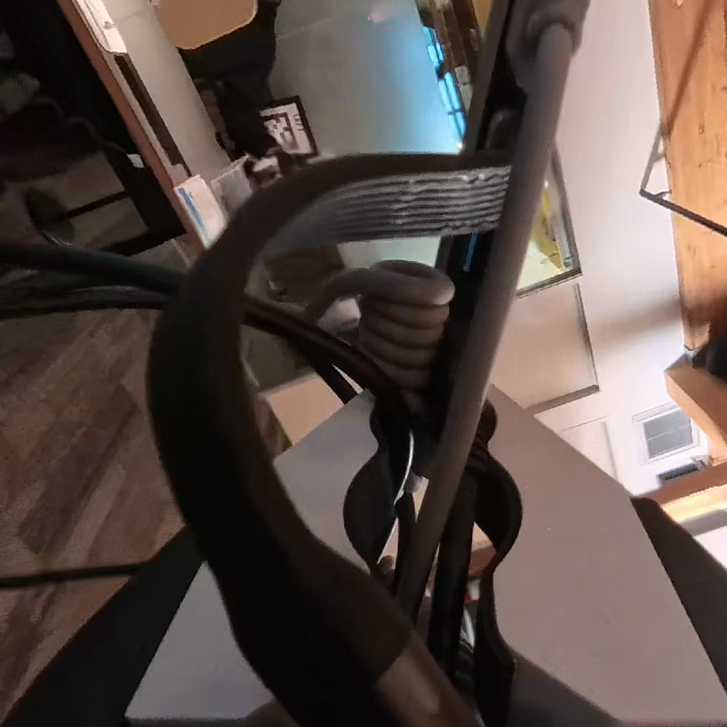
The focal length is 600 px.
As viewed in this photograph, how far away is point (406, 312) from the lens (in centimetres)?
10.5

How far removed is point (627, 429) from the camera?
4610 millimetres

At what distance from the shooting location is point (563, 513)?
0.285 feet

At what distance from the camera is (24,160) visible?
198.5 centimetres

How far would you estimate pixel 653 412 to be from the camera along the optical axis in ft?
14.921

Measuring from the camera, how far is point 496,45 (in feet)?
0.318

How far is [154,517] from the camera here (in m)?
2.562

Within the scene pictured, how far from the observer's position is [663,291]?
4.124 metres

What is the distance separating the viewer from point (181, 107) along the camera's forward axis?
1.992 meters
